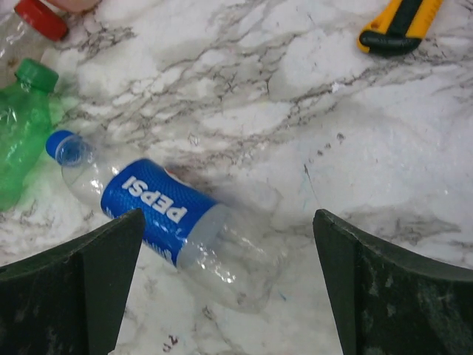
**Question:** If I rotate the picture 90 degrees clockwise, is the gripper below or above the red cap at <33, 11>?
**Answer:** Below

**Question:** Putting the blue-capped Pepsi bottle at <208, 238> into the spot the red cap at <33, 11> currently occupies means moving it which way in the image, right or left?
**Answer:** Left

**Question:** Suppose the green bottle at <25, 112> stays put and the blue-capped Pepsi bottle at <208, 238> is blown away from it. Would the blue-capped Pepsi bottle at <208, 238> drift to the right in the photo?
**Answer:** Yes

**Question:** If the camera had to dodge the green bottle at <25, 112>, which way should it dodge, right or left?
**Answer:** Right

